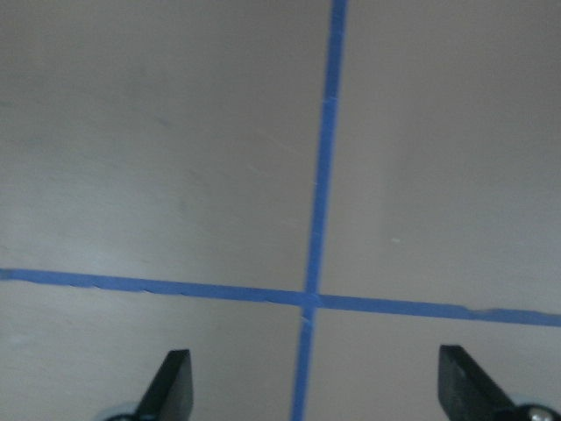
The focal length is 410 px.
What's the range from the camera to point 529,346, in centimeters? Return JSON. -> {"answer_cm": 28.4}
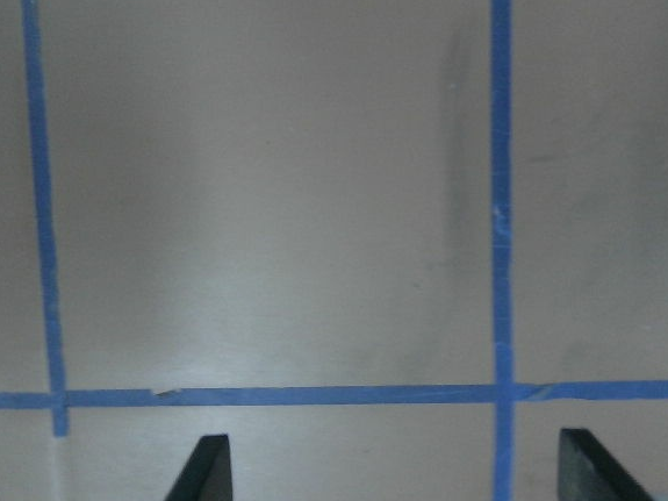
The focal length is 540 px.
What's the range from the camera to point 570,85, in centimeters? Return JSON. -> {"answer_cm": 26.1}
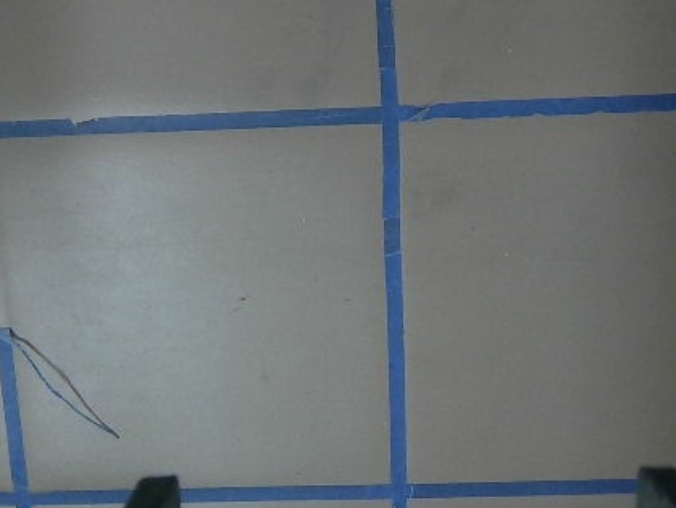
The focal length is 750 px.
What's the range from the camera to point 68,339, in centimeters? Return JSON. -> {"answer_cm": 47.8}
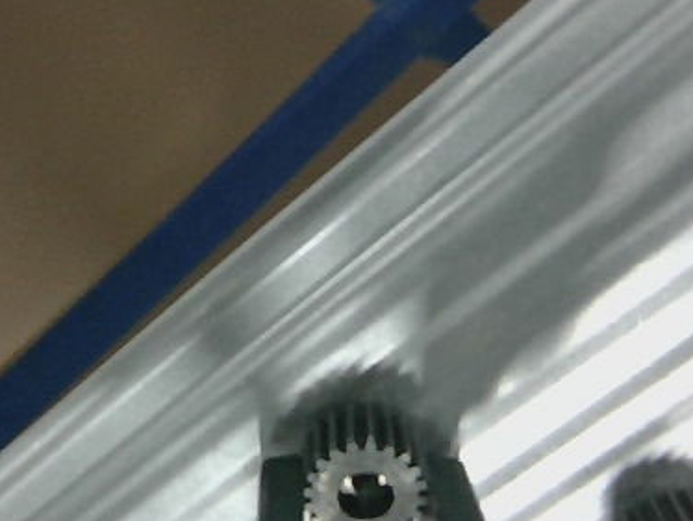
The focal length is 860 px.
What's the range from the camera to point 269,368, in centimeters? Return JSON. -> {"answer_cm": 15.1}
